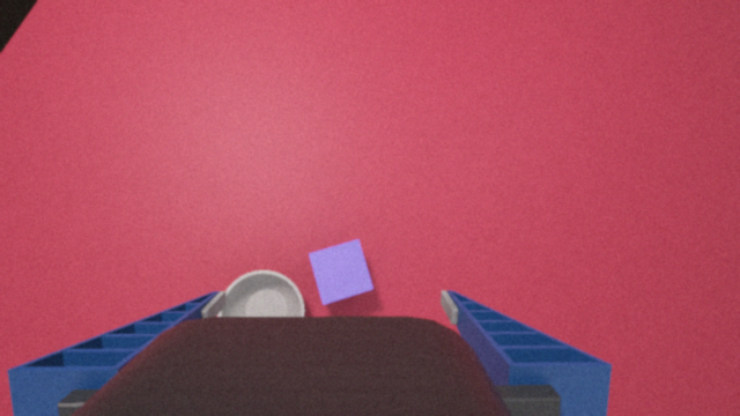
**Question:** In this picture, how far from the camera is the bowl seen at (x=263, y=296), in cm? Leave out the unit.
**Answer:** 41.8

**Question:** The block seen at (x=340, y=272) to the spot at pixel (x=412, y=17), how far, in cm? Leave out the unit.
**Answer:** 33.6

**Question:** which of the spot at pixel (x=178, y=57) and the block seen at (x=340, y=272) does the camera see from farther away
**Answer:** spot at pixel (x=178, y=57)

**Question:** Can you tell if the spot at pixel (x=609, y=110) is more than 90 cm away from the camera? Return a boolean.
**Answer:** false

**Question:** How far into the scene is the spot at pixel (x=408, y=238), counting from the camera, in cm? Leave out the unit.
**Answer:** 45.1

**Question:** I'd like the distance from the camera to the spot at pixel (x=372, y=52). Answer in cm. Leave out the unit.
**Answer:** 48.3

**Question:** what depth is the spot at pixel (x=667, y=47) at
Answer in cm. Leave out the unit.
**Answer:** 53.5

